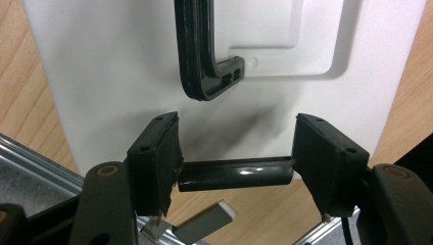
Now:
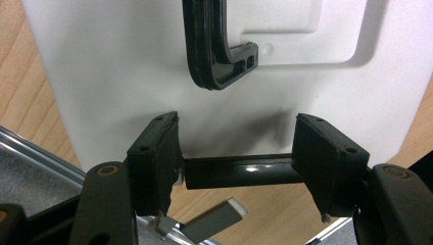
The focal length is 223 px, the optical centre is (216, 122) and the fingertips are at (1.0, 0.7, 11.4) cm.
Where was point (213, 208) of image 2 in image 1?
[205, 211]
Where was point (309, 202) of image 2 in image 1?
[297, 203]
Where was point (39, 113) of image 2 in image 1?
[37, 120]
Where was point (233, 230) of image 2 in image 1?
[223, 232]
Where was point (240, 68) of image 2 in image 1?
[228, 81]
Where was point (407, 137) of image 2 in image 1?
[383, 141]
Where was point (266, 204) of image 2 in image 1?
[255, 206]
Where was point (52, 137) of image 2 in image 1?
[49, 143]
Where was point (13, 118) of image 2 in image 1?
[12, 126]
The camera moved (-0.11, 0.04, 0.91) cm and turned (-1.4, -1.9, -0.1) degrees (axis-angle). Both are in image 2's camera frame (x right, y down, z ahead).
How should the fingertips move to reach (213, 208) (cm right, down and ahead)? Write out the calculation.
Match in image 1: (205, 211)
Lens distortion: small
With the camera's turn undone = (205, 211) rotated by (1.4, 1.9, 0.1) degrees = (212, 205)
Shift in y = 205 - 208 = -3 px, too small to triangulate
Depth by eye: about 16.1 cm
Right of the camera = (x - centre x) * depth / focal length = (213 - 216) * 16.1 / 223 = -0.2 cm
Down from the camera = (y - centre y) * depth / focal length = (208 - 122) * 16.1 / 223 = 6.2 cm
Offset = (right, down, depth) - fingertips = (-0.2, 6.2, 16.1) - (1.0, 0.7, 11.4) = (-1.2, 5.5, 4.7) cm
Between the fingers? no
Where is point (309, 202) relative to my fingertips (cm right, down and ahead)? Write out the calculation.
Match in image 1: (297, 203)
Lens distortion: small
With the camera's turn undone = (297, 203) rotated by (1.4, 1.9, 0.1) degrees = (305, 198)
Shift in x = 305 - 309 = -4 px, too small to triangulate
Depth by eye: about 16.6 cm
Right of the camera = (x - centre x) * depth / focal length = (309 - 216) * 16.6 / 223 = 6.9 cm
Down from the camera = (y - centre y) * depth / focal length = (202 - 122) * 16.6 / 223 = 6.0 cm
Offset = (right, down, depth) - fingertips = (6.9, 6.0, 16.6) - (1.0, 0.7, 11.4) = (5.9, 5.3, 5.2) cm
Between the fingers? no
